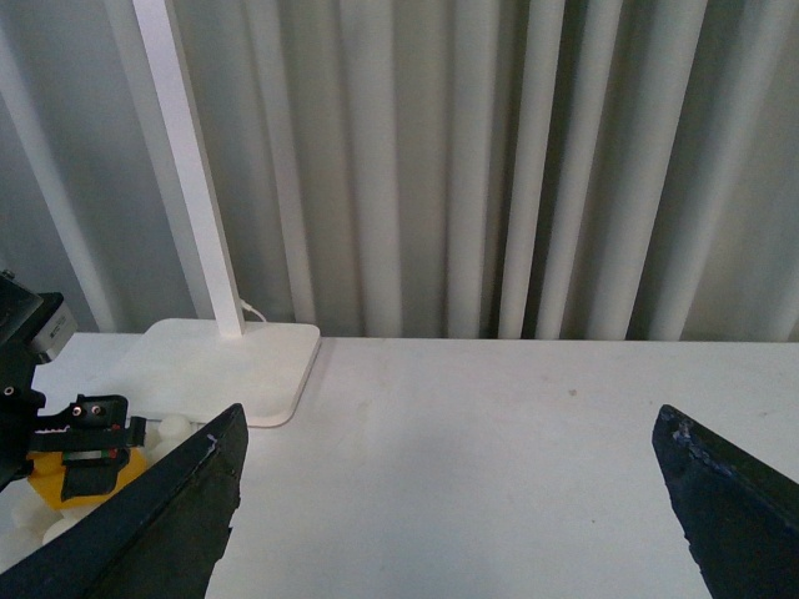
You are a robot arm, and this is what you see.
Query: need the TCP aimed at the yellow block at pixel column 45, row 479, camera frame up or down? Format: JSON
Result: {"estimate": "down"}
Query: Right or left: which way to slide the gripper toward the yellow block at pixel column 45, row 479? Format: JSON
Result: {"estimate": "left"}
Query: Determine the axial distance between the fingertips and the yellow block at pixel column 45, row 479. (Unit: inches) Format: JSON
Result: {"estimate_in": 4.7}
